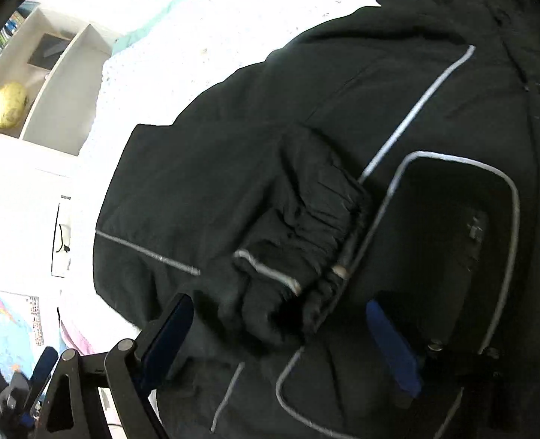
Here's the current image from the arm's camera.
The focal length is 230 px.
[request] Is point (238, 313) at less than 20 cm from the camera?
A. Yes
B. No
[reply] A.
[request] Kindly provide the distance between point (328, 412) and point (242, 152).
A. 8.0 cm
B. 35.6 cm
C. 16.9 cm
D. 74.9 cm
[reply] C.
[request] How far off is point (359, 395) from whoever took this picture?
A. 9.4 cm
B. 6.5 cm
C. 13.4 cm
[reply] A.
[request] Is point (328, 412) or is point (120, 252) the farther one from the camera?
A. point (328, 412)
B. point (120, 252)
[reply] B.
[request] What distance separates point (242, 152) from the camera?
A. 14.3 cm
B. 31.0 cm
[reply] A.
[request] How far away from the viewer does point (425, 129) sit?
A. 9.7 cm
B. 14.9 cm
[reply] A.
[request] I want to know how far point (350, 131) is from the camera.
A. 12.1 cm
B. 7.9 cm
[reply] A.
